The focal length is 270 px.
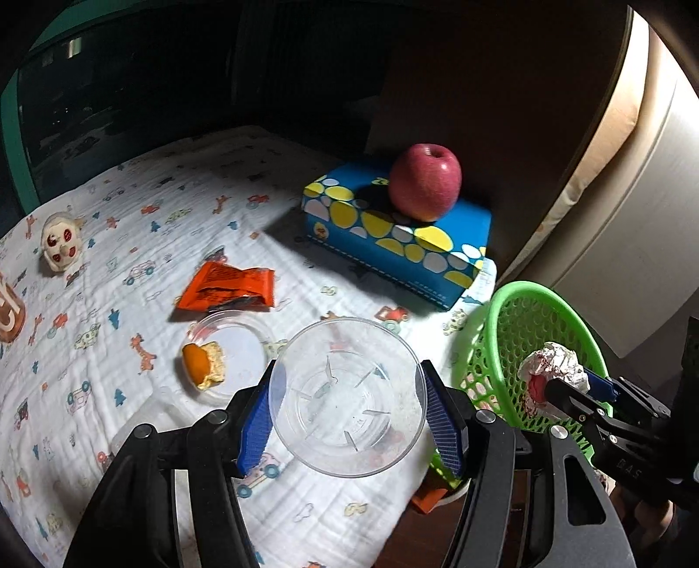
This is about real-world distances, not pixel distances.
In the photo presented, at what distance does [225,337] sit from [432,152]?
0.297 meters

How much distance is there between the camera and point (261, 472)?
18.6 centimetres

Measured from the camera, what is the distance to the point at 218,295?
0.254 meters

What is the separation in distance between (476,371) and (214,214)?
42.5 centimetres

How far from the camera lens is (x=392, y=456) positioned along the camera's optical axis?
0.091 meters

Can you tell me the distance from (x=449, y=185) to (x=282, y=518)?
0.348 meters

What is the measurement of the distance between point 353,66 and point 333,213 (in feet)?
1.343

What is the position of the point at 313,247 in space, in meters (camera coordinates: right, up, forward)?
(-0.049, 0.068, 0.361)

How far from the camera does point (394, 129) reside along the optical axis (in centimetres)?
36.1

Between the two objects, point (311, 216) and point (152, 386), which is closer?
point (152, 386)

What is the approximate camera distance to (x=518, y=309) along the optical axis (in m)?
0.348

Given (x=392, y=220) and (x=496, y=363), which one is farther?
(x=392, y=220)

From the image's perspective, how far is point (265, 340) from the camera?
26.6 centimetres

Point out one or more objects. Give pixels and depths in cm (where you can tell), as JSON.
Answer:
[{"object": "paper ball", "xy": [552, 365], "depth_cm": 15.3}, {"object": "clear lid", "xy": [243, 349]}, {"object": "printed tablecloth", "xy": [132, 218], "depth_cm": 33.5}, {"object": "clear plastic cup", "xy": [347, 397]}, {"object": "blue dotted tissue box", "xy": [393, 237], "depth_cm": 28.4}, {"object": "orange food scrap", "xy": [201, 365], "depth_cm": 20.8}]

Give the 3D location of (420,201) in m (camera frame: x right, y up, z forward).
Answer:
(0.073, 0.098, 0.256)

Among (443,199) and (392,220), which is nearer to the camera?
(443,199)

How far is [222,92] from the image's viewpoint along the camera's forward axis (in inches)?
19.83

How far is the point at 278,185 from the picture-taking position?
1.467 ft
